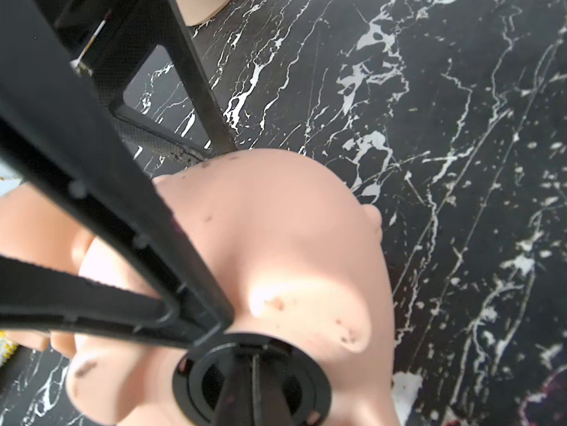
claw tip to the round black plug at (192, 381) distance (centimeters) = 1.8
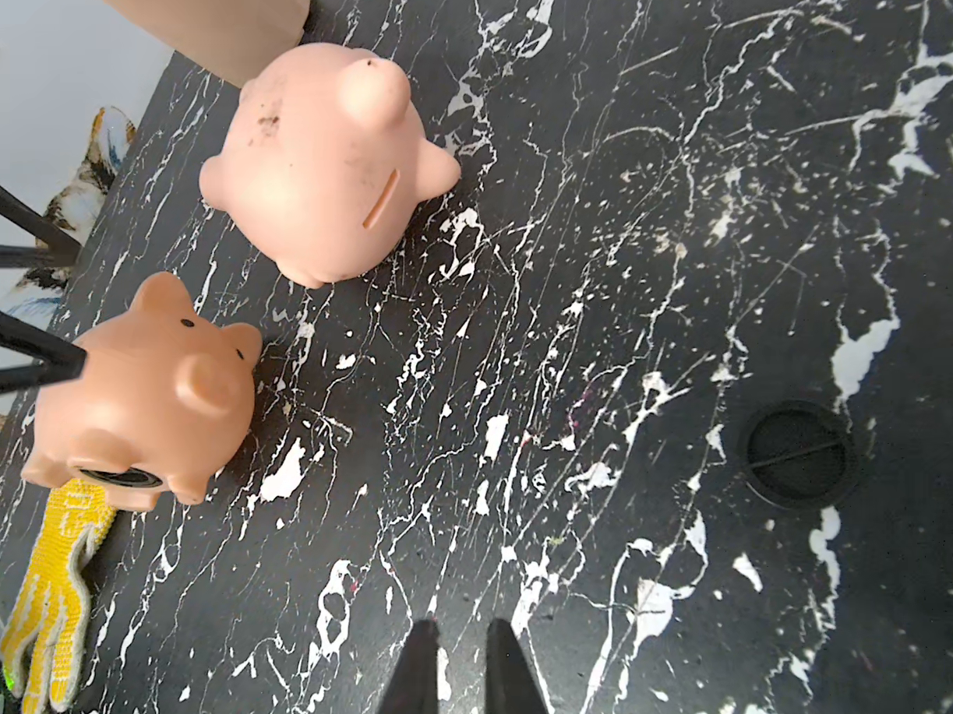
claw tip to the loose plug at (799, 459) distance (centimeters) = 14.6
